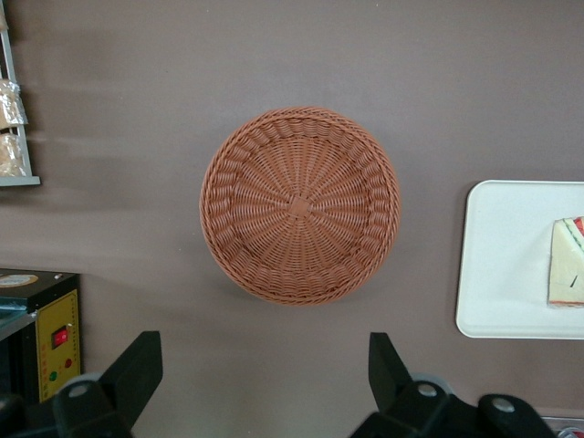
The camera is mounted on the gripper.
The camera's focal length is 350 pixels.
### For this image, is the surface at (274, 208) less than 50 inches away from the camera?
Yes.

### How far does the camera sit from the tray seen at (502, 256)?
About 22.7 inches.

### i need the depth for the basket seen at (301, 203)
About 21.7 inches.

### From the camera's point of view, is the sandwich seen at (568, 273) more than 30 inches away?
No.

